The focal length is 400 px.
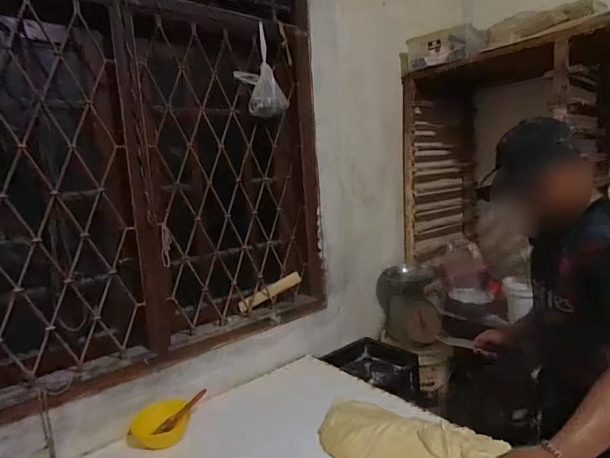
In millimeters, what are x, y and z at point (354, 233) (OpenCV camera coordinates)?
(212, 21, 1684)

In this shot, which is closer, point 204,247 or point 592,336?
point 592,336

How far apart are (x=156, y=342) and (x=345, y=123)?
1.060 meters

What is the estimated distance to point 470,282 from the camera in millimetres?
1896

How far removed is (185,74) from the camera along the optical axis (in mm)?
1243

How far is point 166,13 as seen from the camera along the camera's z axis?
3.876ft

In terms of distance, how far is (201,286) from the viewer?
131.1cm

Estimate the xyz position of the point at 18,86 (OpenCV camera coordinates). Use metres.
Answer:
(-0.718, -0.358, 0.994)

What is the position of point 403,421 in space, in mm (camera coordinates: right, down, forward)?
(237, 464, 957)

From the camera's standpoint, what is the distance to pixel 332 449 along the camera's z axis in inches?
38.86

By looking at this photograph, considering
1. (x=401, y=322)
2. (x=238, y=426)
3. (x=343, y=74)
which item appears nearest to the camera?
(x=238, y=426)

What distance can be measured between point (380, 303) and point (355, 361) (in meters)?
0.325

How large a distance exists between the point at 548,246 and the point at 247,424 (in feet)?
3.258

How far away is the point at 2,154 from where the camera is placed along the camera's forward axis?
3.272ft

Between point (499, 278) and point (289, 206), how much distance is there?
40.52 inches

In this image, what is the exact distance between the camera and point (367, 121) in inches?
65.62

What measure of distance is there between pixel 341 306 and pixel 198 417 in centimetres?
71.5

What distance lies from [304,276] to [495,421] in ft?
3.009

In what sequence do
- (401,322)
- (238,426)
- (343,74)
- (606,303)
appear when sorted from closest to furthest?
(606,303)
(238,426)
(343,74)
(401,322)

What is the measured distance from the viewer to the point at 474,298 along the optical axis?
6.128 ft

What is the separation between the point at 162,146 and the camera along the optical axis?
47.03 inches

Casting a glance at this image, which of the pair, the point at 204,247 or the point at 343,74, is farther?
the point at 343,74

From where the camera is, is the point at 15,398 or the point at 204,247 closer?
the point at 15,398
